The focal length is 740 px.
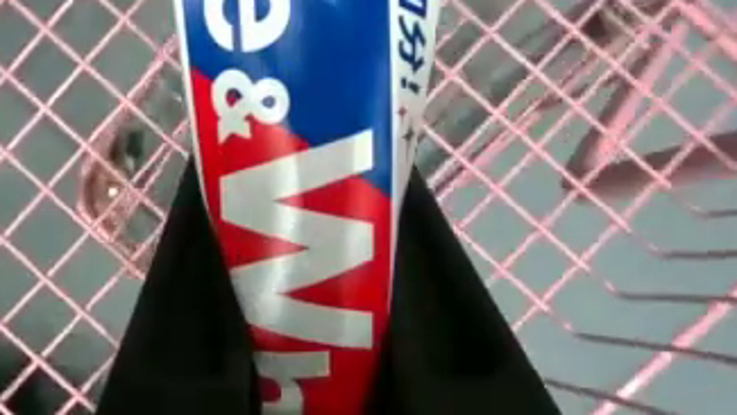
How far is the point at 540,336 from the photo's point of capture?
0.939 m

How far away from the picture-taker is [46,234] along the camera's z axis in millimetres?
873

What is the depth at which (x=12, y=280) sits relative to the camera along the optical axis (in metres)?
0.870

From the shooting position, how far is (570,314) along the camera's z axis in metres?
0.941
